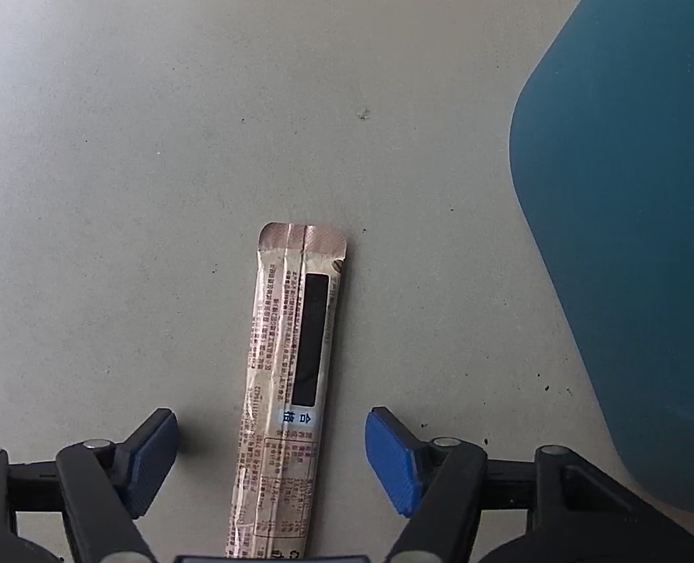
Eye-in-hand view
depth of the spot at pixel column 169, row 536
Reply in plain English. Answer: About 133 mm.
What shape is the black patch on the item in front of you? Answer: A long, narrow rectangle.
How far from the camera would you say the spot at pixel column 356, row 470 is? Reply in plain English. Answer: I'd estimate 147 mm.
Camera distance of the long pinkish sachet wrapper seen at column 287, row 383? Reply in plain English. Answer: That's 142 mm.
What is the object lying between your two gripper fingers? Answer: It is a long, thin stick-type sachet with printed text on it.
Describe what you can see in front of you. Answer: A slim, pinkish printed packet lies on a plain grey surface, between two dark gripper fingers with blue pads. A large, smooth teal object with a rounded corner takes up the right side of the view. A few small dark specks are scattered on the surface.
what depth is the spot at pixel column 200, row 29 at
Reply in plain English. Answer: It's roughly 168 mm from the lens.
